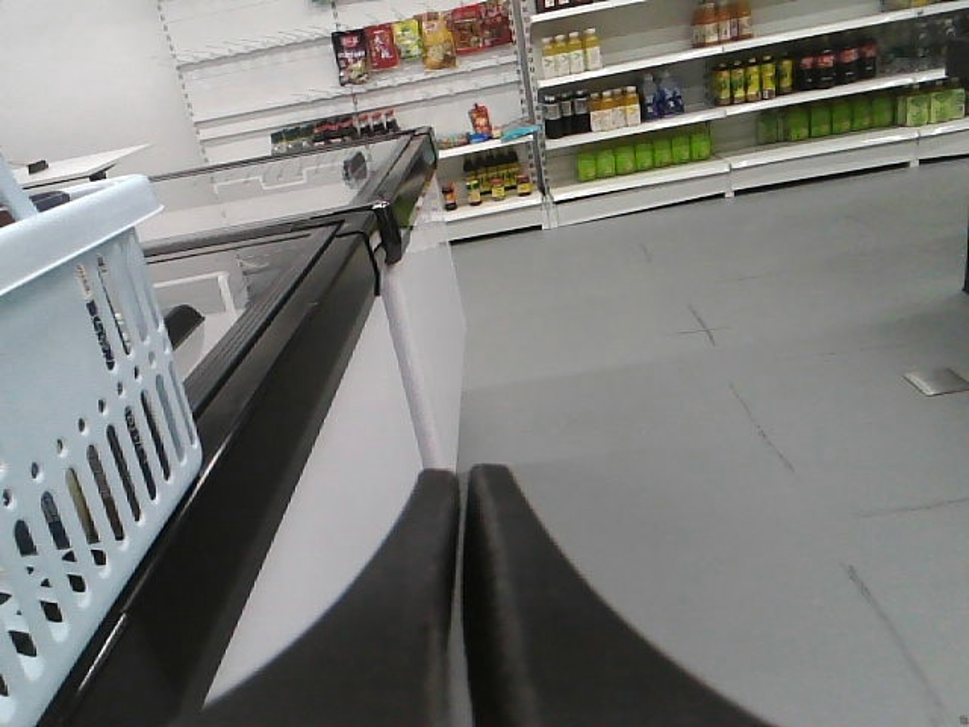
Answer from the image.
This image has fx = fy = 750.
Judging by eye, the light blue slotted basket at (84, 441) is 0.277 meters from the camera.
In the photo, the light blue slotted basket at (84, 441) is found to the left of the gripper.
